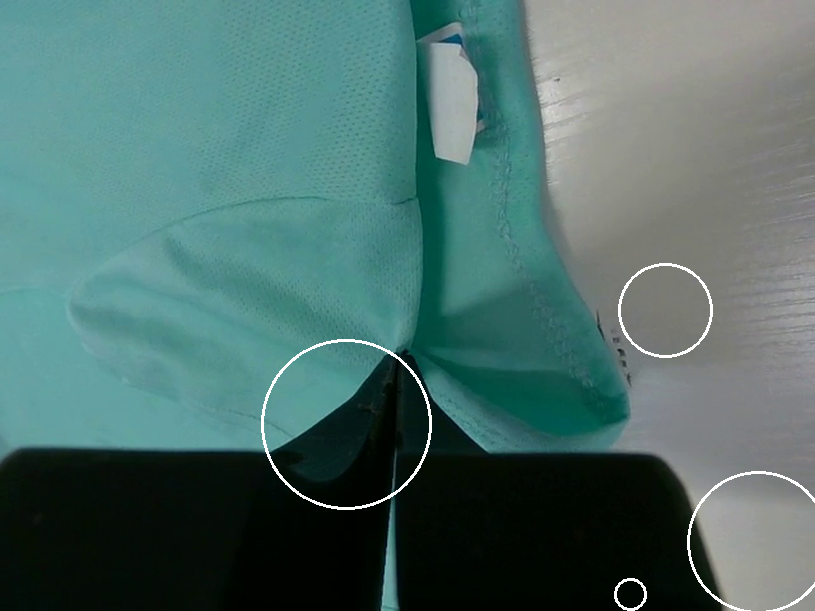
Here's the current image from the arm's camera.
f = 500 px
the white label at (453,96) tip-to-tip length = 3.2 cm
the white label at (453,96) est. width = 1.3 cm
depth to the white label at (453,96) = 11.9 cm
